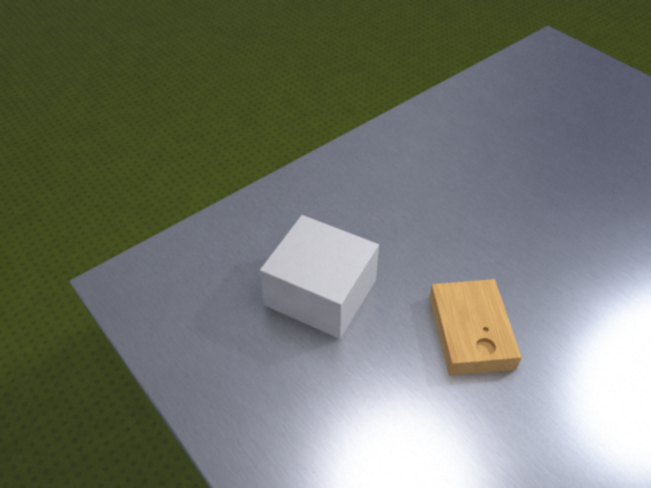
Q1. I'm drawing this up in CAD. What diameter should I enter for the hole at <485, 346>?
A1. ~2.4 centimeters

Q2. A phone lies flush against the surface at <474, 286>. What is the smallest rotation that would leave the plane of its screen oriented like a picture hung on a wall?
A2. ~90 degrees

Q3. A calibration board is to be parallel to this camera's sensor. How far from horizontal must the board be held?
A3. ~41 degrees

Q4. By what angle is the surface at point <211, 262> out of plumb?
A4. ~90 degrees

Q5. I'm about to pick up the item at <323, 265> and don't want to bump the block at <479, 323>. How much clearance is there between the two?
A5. ~7.7 centimeters

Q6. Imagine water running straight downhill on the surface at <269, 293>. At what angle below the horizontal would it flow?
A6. ~90 degrees

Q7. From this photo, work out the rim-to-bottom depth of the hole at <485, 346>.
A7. ~0.8 centimeters

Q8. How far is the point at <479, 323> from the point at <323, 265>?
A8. ~21.1 centimeters

